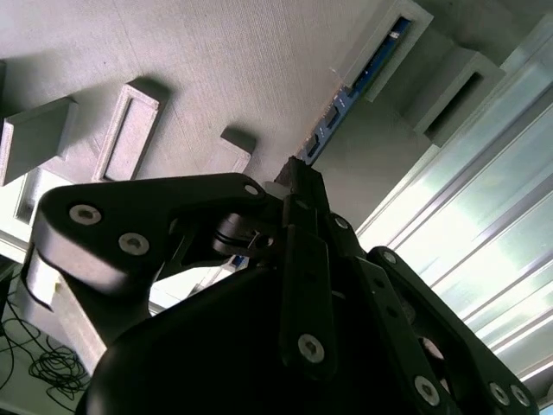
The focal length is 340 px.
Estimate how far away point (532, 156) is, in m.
0.171
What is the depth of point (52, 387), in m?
1.604
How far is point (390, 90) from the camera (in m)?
0.153
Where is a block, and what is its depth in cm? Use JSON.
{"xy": [143, 98], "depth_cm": 15.2}
